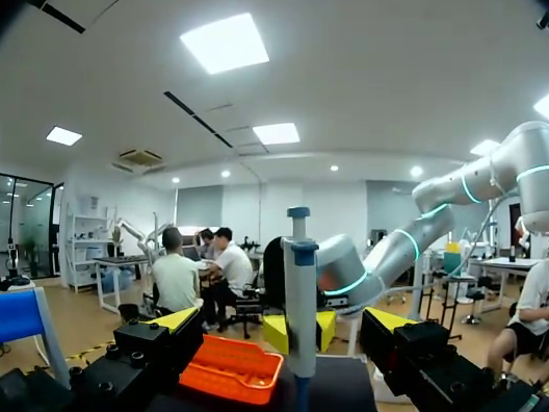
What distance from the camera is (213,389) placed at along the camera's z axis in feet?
1.126

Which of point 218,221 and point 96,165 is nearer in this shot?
point 96,165

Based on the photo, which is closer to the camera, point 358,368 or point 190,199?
point 358,368

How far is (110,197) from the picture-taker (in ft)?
13.336

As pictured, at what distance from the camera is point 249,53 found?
1520mm

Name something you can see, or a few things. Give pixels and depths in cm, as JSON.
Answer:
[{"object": "orange bin", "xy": [233, 367], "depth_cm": 46.7}, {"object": "pipette", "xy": [301, 293], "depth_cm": 15.1}]

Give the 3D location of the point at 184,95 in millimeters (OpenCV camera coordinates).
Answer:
(-989, -1253, 2089)

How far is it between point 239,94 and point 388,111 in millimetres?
1792

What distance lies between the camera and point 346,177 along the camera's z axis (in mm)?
5020

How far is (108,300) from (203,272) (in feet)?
7.114

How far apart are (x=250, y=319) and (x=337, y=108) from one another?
276.2cm

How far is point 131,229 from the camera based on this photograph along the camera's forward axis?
2.344m

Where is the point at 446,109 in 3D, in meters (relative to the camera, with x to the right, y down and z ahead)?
(2.103, -1.281, 1.932)

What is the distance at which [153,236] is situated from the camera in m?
2.872

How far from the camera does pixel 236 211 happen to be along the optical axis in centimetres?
569.7

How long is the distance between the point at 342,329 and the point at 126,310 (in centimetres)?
260.5

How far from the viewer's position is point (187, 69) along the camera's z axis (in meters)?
1.680

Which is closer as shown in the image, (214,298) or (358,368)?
(358,368)
